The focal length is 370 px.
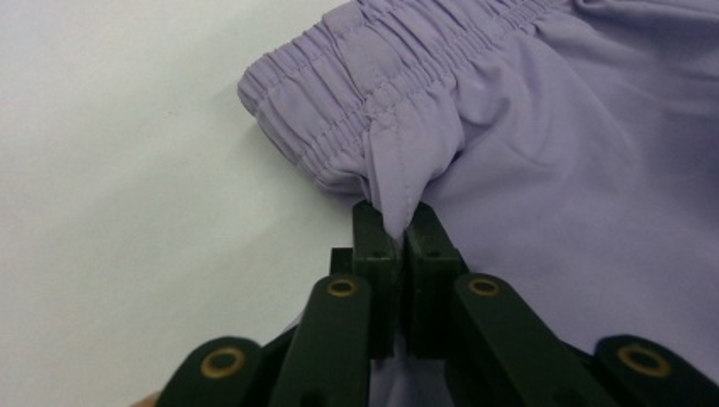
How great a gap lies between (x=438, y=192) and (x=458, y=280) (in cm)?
4.2

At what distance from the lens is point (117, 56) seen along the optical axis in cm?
12.6

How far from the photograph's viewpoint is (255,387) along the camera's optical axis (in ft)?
0.171

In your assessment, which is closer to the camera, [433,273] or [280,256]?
[433,273]

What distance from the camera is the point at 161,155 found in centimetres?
11.8

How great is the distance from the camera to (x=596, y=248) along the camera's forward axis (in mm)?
112

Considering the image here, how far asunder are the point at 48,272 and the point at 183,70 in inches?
2.97

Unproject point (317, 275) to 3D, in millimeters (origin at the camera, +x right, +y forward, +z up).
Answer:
(-13, 113, -22)

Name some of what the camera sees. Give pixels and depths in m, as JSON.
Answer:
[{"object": "gathered waistband", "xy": [382, 77], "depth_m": 0.117}]

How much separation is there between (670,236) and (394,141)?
0.319 ft

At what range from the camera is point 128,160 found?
117 millimetres

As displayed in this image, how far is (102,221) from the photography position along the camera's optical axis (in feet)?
0.364

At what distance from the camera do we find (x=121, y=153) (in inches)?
4.61

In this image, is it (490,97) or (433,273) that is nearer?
(433,273)

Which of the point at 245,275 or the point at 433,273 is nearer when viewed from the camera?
the point at 433,273

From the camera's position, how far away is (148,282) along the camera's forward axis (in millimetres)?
108

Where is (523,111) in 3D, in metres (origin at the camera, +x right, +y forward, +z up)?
(0.055, 0.123, 0.031)

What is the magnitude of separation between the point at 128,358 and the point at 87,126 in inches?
2.93
